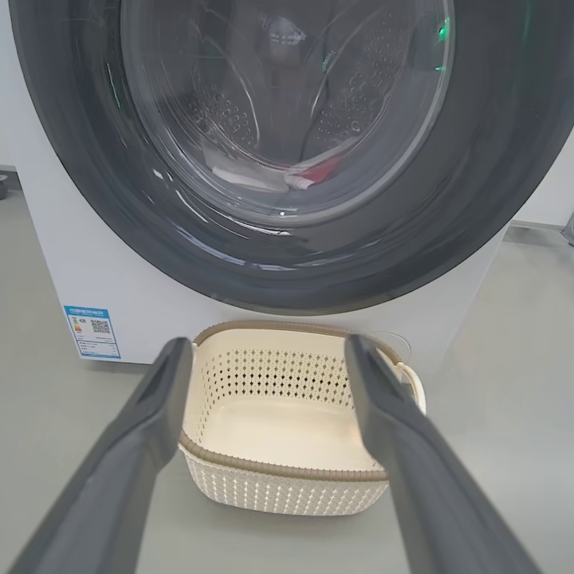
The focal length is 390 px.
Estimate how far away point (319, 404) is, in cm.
62.7
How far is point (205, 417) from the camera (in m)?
0.576
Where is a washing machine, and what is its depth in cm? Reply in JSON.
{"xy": [284, 154], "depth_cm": 47.1}
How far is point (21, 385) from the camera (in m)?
0.627
